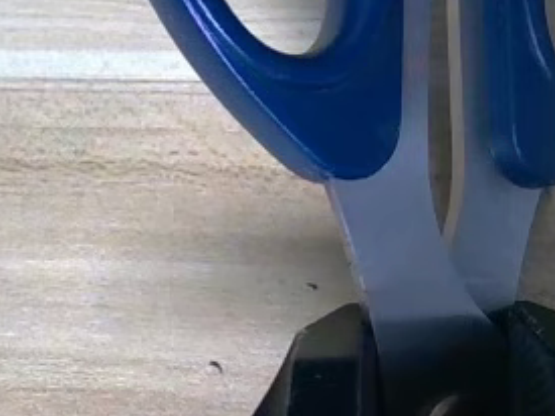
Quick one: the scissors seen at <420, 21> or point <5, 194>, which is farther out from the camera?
Point <5, 194>.
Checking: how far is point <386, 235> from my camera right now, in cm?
8.9 cm.
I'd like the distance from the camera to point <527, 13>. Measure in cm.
9.2 cm.
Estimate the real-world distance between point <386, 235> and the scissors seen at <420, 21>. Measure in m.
0.025 m.
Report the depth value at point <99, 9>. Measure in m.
0.126 m.
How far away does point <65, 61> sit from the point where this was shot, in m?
0.124 m.
